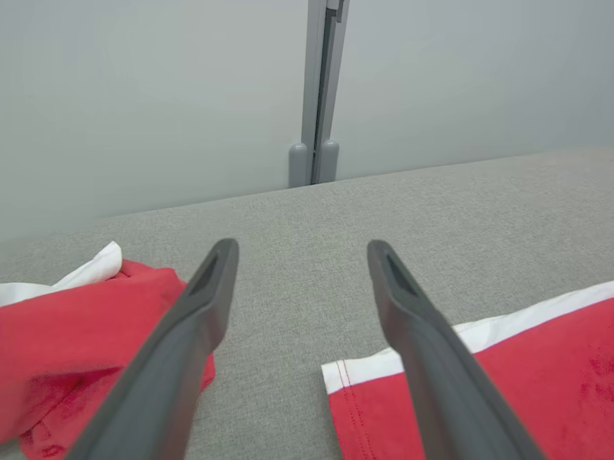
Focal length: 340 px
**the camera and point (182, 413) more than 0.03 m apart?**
Yes

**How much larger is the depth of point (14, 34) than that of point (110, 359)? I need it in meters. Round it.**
Approximately 0.28 m

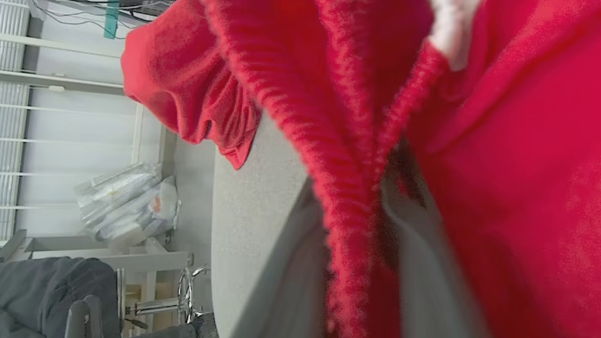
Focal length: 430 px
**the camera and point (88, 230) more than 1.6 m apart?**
Yes

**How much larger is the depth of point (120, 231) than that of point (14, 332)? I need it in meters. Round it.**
Approximately 1.26 m

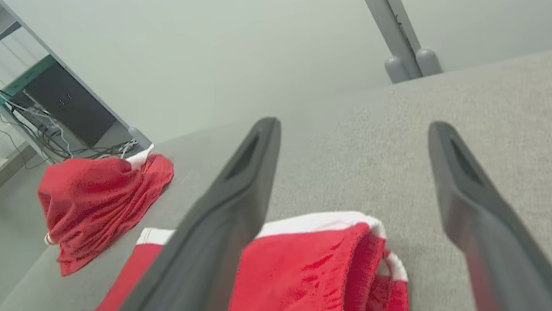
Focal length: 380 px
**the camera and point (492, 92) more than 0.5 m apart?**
No

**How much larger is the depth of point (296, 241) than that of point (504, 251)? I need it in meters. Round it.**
Approximately 0.20 m

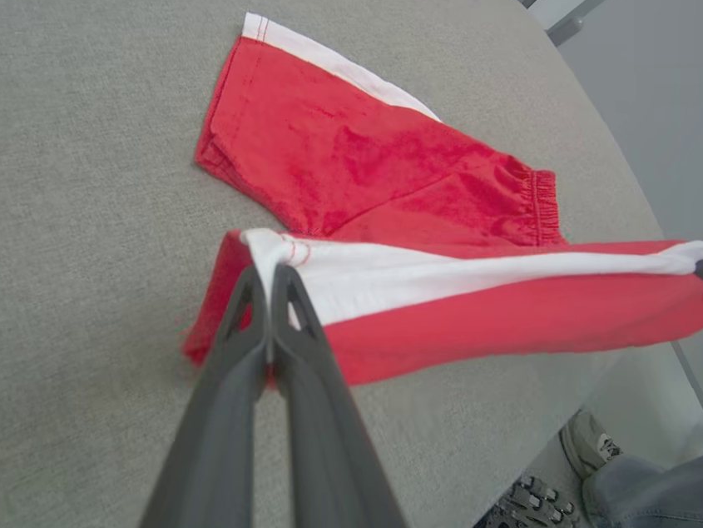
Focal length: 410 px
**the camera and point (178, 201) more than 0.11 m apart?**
Yes

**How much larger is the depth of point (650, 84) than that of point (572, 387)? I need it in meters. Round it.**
Approximately 0.67 m

